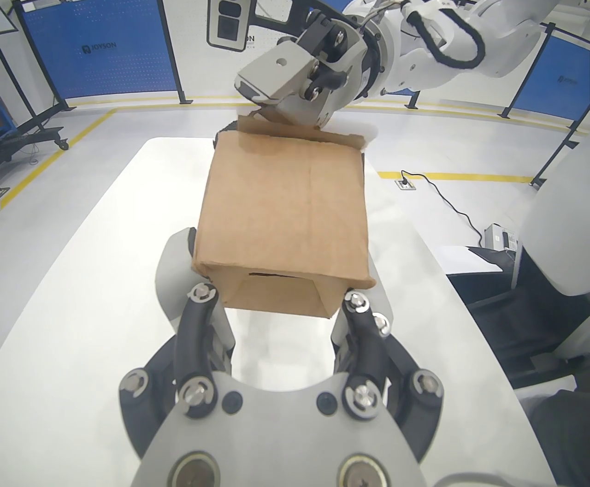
- What's the camera's distance to the spot at (x=353, y=70)?
- Estimated at 16.3 centimetres.
- Distance of the spot at (x=247, y=146) from the lens?
- About 12.0 centimetres from the camera.
- For this image, is the spot at (x=402, y=334) less than 20 centimetres away from the camera? Return a boolean.
- False
